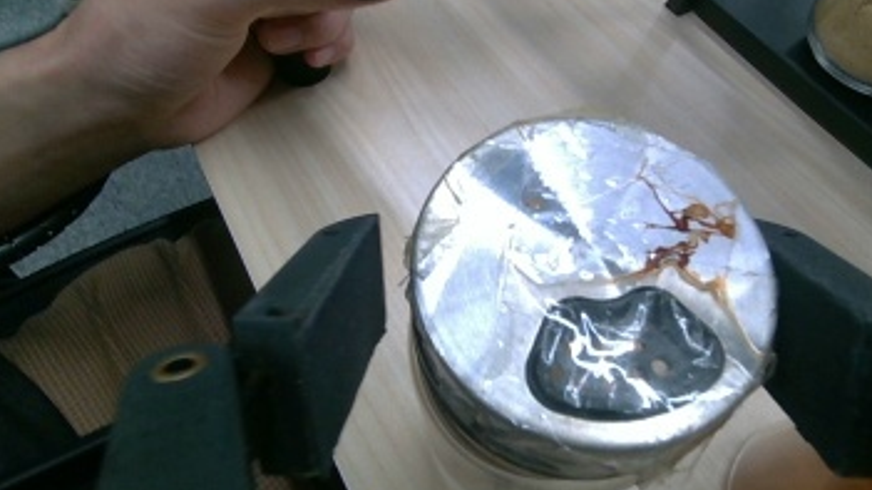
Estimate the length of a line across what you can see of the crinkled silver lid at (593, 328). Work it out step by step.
Physical size ≈ 5.5 cm
Opposite edges: (593, 120), (593, 478)
Size in pixels = 478 − 120 = 358 px
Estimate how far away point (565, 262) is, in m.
0.073
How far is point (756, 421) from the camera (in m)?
0.177
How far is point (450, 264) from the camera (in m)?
0.072
